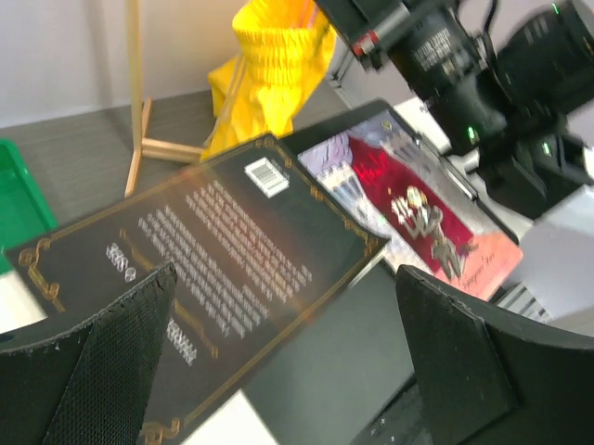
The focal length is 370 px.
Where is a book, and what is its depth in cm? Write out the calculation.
Position in the image: (394, 184)
Edges: (346, 130), (489, 298)
Size in the image = √((489 − 346)² + (298 − 130)²) = 221 px
Real size ≈ 19.7 cm
Distance = focal length × real size ÷ size in the image = 370 × 19.7 ÷ 221 = 33.0 cm
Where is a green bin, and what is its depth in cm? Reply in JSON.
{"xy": [25, 213], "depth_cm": 55.2}
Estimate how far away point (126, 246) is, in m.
0.223
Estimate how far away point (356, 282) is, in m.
0.281
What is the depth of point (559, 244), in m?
0.752
